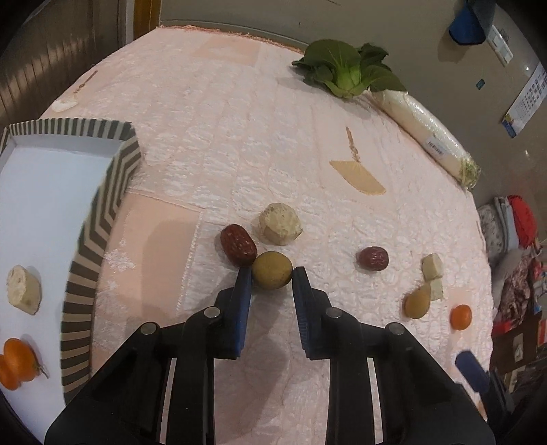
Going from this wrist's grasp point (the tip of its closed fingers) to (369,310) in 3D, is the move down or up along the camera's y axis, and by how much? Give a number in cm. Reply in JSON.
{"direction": "down", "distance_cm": 3.6}

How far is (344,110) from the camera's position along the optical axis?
26.7cm

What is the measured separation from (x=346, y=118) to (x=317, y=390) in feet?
1.026

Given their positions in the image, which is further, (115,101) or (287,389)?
(115,101)

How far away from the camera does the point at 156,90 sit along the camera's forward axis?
0.590 ft

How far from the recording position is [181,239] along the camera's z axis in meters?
0.130

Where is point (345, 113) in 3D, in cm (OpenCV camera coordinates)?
(11.0, -16.2, 26.5)

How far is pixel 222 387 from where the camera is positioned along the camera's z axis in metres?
0.099

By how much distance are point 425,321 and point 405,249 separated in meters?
0.086

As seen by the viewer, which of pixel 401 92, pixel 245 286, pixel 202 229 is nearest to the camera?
pixel 245 286

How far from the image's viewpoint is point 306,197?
0.175 metres

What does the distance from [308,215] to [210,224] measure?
7.7 centimetres

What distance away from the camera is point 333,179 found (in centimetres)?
19.4

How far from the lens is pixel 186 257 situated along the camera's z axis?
0.126m

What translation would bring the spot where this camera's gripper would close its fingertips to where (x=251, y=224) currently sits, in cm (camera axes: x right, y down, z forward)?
(-1.3, -3.4, 1.9)

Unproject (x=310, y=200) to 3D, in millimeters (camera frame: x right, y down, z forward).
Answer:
(33, -20, 175)

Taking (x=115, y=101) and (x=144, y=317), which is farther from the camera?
(x=115, y=101)

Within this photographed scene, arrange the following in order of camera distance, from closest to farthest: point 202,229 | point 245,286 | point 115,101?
point 245,286, point 202,229, point 115,101

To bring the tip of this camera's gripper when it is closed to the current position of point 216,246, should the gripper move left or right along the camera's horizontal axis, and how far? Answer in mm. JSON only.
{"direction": "left", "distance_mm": 35}

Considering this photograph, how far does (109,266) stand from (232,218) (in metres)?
0.094

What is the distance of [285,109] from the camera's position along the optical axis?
221 millimetres

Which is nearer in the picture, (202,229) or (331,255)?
(202,229)

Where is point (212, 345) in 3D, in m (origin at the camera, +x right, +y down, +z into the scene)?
(-0.022, 0.045, 0.067)

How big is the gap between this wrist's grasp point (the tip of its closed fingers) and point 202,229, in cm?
5.6

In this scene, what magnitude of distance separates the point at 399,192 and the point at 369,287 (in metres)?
0.140

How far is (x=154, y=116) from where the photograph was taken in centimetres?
16.4

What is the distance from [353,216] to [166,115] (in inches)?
8.05
